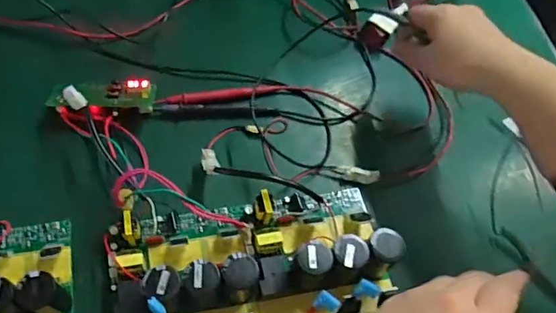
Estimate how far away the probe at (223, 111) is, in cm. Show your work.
Edge pixels: (152, 112), (279, 112)
Physical size ≈ 13.5 cm
Apparent size = 279 - 152 = 127 px
Focal length ≈ 450 px
Distance = focal length × physical size / apparent size = 450 × 13.5 / 127 = 47.8 cm
